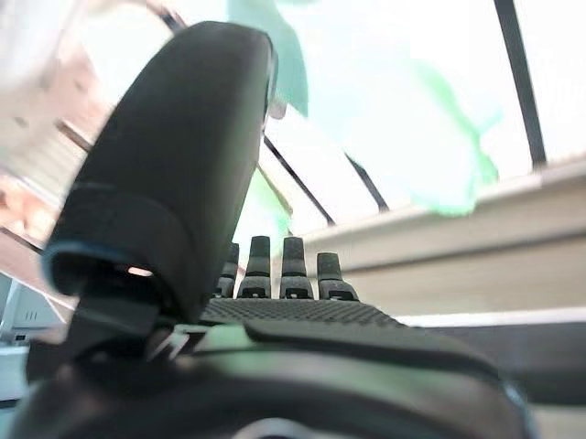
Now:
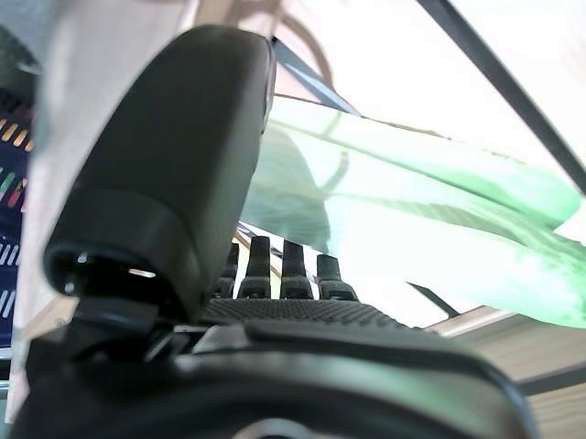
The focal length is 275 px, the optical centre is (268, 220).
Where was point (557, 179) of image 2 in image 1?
[511, 81]
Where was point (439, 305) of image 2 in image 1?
[376, 195]
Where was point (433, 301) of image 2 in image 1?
[373, 190]
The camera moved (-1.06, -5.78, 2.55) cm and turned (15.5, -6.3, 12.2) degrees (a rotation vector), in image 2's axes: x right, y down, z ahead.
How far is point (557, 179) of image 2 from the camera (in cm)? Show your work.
In image 1: (511, 81)
Lens distortion: small
Without the rotation = (511, 81) rotated by (-15.5, 6.3, -12.2) degrees = (508, 108)
Parallax in y = 108 - 179 = -71 px
Pixels from centre = 108 - 220 = -112 px
Depth = (focal length × move down - pixels from centre × move ahead) / parallax = (275 × (-5.78) - (-112) × 2.55) / (-71) = (-1589.5 - (-285.6)) / (-71) = -1303.9 / (-71) = 18.4 cm
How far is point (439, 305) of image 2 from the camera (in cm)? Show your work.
In image 1: (376, 195)
Lens distortion: small
Without the rotation = (376, 195) rotated by (-15.5, 6.3, -12.2) degrees = (412, 243)
Parallax in y = 243 - 305 = -62 px
Pixels from centre = 243 - 220 = 23 px
Depth = (focal length × move down - pixels from centre × move ahead) / parallax = (275 × (-5.78) - 23 × 2.55) / (-62) = (-1589.5 - 58.65) / (-62) = -1648.15 / (-62) = 26.6 cm
